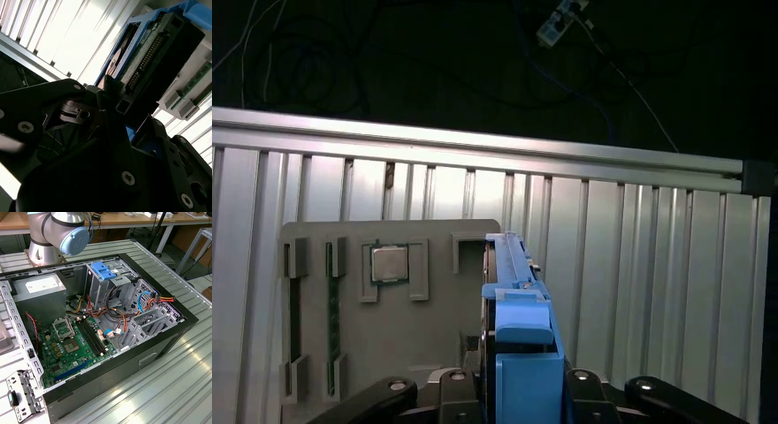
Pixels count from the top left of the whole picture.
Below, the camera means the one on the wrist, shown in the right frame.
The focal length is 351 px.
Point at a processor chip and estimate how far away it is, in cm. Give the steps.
Location: (389, 262)
Opposite edges: (371, 264), (406, 264)
Apparent size = 406 − 371 = 35 px
Actual size ≈ 3.2 cm
Distance from the camera = focal length × actual size ÷ apparent size = 351 × 3.2 ÷ 35 = 32.1 cm
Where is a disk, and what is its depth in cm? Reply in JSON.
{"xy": [517, 346], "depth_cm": 10.9}
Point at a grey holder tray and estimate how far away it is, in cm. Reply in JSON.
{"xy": [388, 354], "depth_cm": 33.4}
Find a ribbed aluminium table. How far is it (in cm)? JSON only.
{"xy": [636, 291], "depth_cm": 37.1}
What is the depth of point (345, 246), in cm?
32.8
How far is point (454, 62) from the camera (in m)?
1.185
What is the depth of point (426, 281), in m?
0.334
